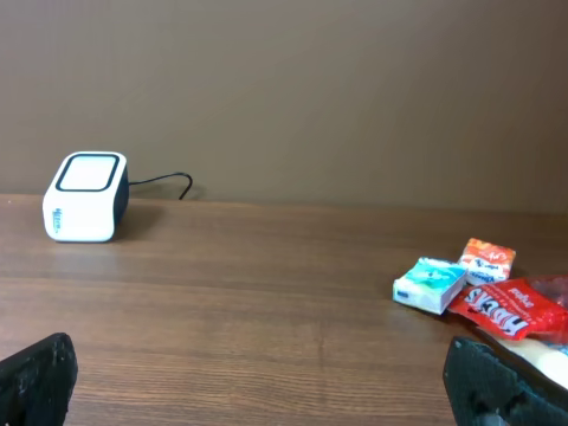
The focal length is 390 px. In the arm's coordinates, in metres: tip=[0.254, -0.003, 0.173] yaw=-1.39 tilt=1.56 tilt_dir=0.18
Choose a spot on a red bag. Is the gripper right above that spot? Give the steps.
Red bag: at (565, 309)
Spot straight below the gripper: below the image
Gap right in the image ≈ 0.263 m
Gap up in the image ≈ 0.186 m
Image right, in the arm's axes = (cos(yaw), sin(yaw)) = (cos(-1.39), sin(-1.39)) = (0.180, -0.984)
Image up, in the arm's axes = (-sin(yaw), cos(yaw)) = (0.984, 0.180)
Move = gap right × image right + gap up × image up = 0.263 × (0.180, -0.984) + 0.186 × (0.984, 0.180) = (0.230, -0.225) m
Goal = tip + move = (0.254, -0.003) + (0.230, -0.225) = (0.484, -0.228) m
Distance to move = √(0.230² + (-0.225)²) = 0.322 m
Lined up (within 0.02 m)? 0.322 ≥ 0.02, so no
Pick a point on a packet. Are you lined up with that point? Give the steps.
Packet: at (485, 259)
Spot straight below the gripper: below the image
Gap right in the image ≈ 0.273 m
Gap up in the image ≈ 0.315 m
Image right, in the arm's axes = (cos(yaw), sin(yaw)) = (cos(-1.39), sin(-1.39)) = (0.180, -0.984)
Image up, in the arm's axes = (-sin(yaw), cos(yaw)) = (0.984, 0.180)
Move = gap right × image right + gap up × image up = 0.273 × (0.180, -0.984) + 0.315 × (0.984, 0.180) = (0.359, -0.212) m
Goal = tip + move = (0.254, -0.003) + (0.359, -0.212) = (0.613, -0.215) m
Distance to move = √(0.359² + (-0.212)²) = 0.417 m
Lined up (within 0.02 m)? 0.417 ≥ 0.02, so no
